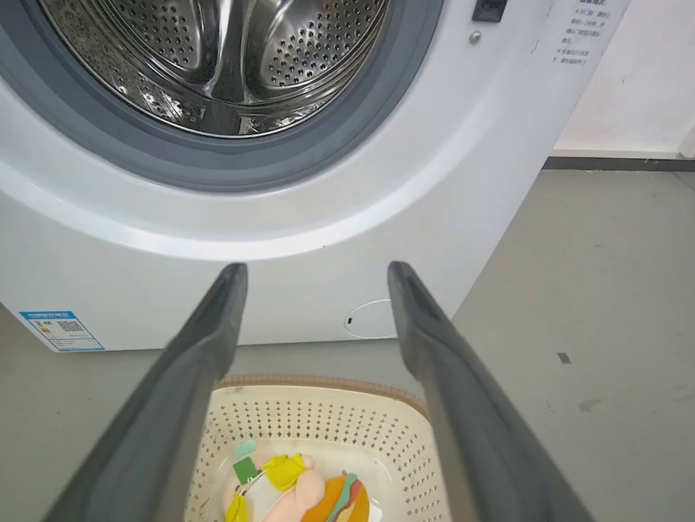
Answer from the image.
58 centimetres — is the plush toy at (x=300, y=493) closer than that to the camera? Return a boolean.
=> True
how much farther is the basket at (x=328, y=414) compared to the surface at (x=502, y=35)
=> About 16.2 centimetres
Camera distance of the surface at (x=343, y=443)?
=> About 47.8 centimetres
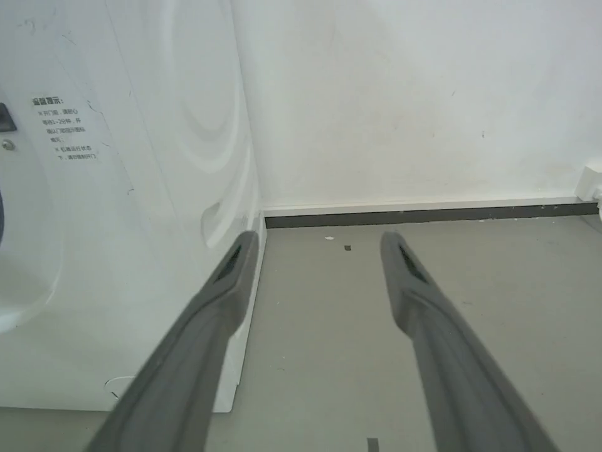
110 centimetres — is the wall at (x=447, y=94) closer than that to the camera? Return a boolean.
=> True
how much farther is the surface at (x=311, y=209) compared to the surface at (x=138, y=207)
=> About 59.4 centimetres
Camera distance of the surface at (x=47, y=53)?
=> About 19.4 centimetres
